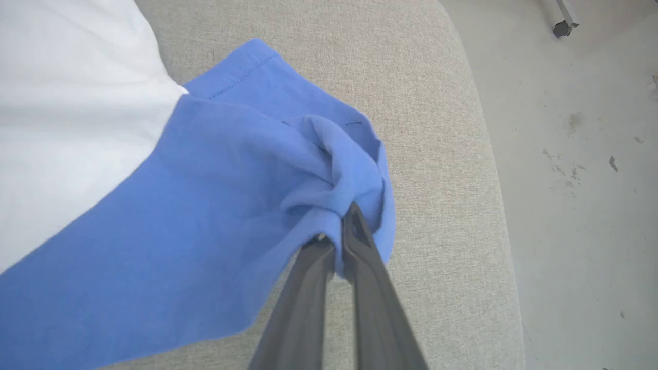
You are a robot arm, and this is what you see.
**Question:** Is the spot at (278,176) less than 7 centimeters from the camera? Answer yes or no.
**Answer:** no

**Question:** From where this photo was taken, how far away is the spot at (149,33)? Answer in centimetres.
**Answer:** 16.9

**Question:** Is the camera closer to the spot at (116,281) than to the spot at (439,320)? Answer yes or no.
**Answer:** yes

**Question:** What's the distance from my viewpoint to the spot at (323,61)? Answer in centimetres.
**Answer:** 20.7

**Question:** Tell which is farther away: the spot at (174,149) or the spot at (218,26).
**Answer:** spot at (218,26)

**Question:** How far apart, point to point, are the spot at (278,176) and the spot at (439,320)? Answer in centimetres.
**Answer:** 15.7

